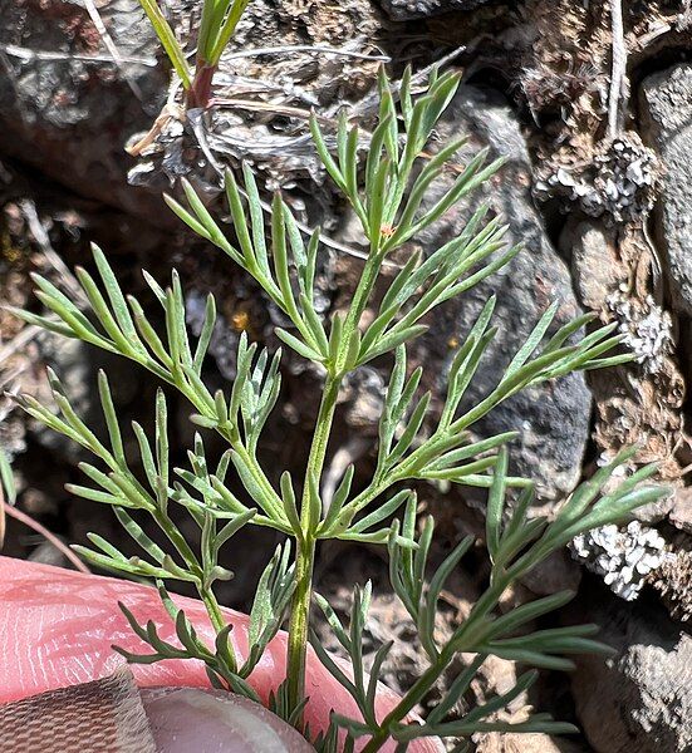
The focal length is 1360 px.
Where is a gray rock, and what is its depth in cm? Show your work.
Location: (514, 309)
Edges: (469, 87), (544, 501)
Apparent span = √((544 - 469)² + (501 - 87)²) = 421 px
Actual span ≈ 4.6 cm
Distance from the camera = focal length × actual span / apparent span = 1360 × 4.6 / 421 = 14.9 cm
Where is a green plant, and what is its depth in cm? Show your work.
Location: (396, 446)
Edges: (315, 119), (401, 747)
Apparent span = √((401 - 315)² + (747 - 119)²) = 634 px
Actual span ≈ 5.5 cm
Distance from the camera = focal length × actual span / apparent span = 1360 × 5.5 / 634 = 11.8 cm
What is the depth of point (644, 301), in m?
0.152
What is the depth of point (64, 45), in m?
0.154
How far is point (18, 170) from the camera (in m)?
0.164
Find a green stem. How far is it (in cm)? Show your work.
Location: (313, 477)
Edges: (290, 707), (373, 251)
Apparent span = √((373 - 290)² + (707 - 251)²) = 463 px
Actual span ≈ 4.1 cm
Distance from the camera = focal length × actual span / apparent span = 1360 × 4.1 / 463 = 12.0 cm
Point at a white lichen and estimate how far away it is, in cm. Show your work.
Location: (607, 181)
Edges: (535, 192), (659, 172)
Apparent span = √((659 - 535)² + (192 - 172)²) = 126 px
Actual span ≈ 1.4 cm
Distance from the camera = focal length × actual span / apparent span = 1360 × 1.4 / 126 = 15.1 cm
